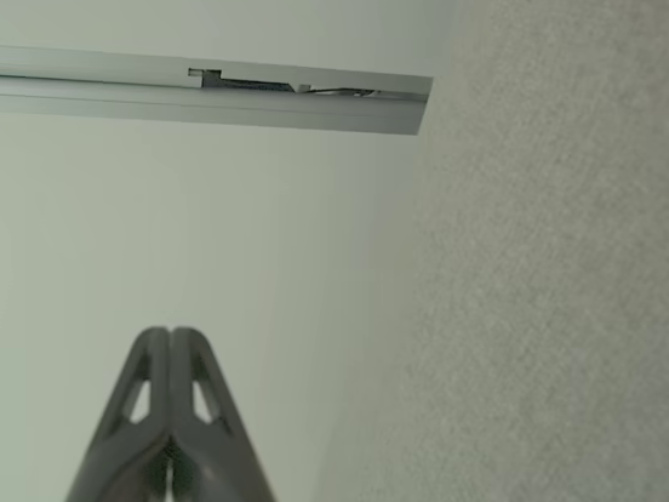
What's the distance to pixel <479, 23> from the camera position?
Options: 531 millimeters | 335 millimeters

335 millimeters

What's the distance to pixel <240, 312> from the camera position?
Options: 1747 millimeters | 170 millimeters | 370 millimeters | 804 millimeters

804 millimeters

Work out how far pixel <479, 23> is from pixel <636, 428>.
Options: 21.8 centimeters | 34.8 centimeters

21.8 centimeters

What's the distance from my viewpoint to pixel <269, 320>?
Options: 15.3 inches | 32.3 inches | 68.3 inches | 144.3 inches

32.3 inches

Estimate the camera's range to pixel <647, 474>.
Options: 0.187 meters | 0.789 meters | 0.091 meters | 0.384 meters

0.187 meters

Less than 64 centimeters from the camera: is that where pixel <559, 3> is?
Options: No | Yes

Yes

